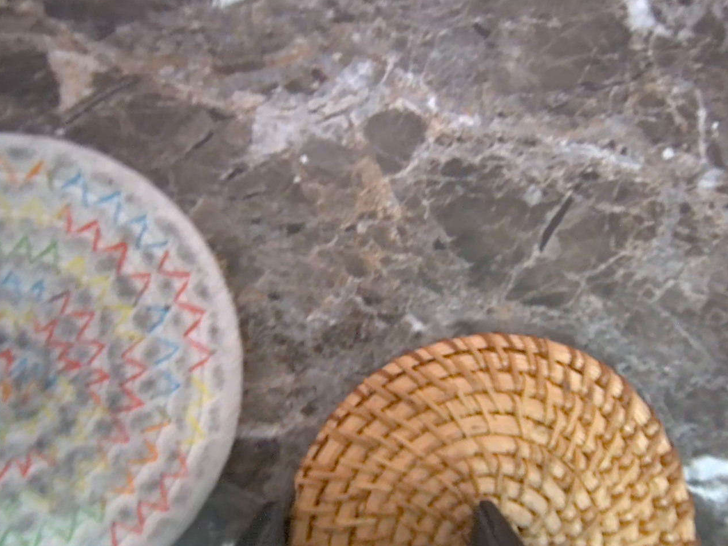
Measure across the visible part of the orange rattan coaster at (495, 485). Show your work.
Actual size: about 9.9 cm
Opposite edges: (296, 490), (687, 490)
Apparent size = 687 - 296 = 391 px
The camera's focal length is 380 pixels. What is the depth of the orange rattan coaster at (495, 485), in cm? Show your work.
Depth = focal length * actual size / apparent size = 380 * 9.9 / 391 = 9.6 cm
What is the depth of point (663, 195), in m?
0.108
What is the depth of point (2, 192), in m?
0.091
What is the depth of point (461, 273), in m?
0.104
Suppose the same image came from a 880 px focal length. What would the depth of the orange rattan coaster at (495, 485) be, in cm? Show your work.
Depth = focal length * actual size / apparent size = 880 * 9.9 / 391 = 22.3 cm
